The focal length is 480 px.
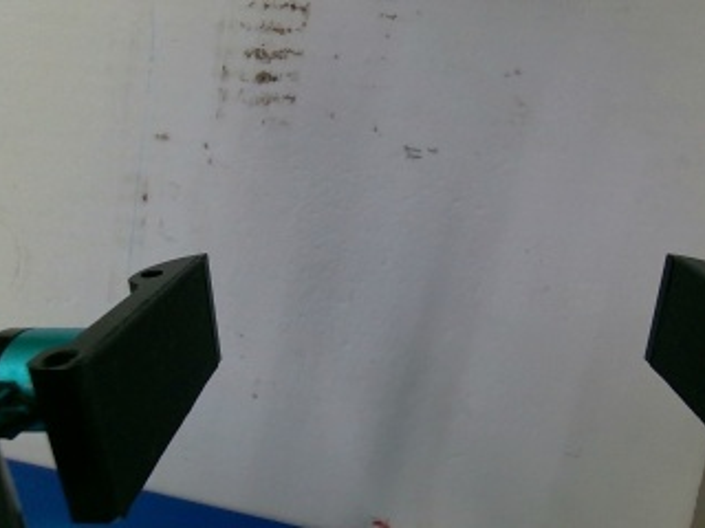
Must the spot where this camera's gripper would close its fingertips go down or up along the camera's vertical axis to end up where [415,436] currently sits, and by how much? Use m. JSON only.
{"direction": "down", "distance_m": 0.079}

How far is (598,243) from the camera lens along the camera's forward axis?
0.708 ft

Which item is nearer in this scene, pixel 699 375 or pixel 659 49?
pixel 699 375

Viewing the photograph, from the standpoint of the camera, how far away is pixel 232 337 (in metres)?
0.249

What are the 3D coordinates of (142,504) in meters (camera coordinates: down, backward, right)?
(0.124, -0.254, -0.108)

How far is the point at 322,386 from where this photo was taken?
0.795ft

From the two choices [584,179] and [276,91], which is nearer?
[584,179]

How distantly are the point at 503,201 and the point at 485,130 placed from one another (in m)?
0.034

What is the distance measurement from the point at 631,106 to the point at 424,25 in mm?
103

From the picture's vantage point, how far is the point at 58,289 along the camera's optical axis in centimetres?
26.3

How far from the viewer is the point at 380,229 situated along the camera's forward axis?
23.3 cm

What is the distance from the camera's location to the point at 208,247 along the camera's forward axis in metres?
0.248

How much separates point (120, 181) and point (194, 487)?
164 millimetres

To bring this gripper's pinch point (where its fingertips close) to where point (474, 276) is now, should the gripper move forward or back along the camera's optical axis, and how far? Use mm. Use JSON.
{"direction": "forward", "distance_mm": 114}

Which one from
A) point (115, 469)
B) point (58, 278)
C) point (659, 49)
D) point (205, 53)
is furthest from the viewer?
point (58, 278)

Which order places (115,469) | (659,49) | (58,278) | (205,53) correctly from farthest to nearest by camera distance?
(58,278) → (205,53) → (659,49) → (115,469)

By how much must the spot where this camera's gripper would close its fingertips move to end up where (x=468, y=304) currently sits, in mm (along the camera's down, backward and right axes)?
(12, -115, 37)

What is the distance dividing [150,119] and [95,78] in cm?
3.6

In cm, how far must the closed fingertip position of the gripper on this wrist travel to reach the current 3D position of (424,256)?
11.9

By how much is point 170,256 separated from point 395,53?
0.150 meters

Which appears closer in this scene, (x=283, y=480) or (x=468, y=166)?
(x=468, y=166)

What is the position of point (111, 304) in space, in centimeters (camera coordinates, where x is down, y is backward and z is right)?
(2.1, -25.8, -12.5)

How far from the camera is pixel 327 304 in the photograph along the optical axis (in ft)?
0.785

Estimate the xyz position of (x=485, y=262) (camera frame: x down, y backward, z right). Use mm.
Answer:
(-1, -225, 64)

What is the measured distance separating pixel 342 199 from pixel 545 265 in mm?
102

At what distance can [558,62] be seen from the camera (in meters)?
0.213

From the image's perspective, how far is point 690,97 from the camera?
0.671 ft
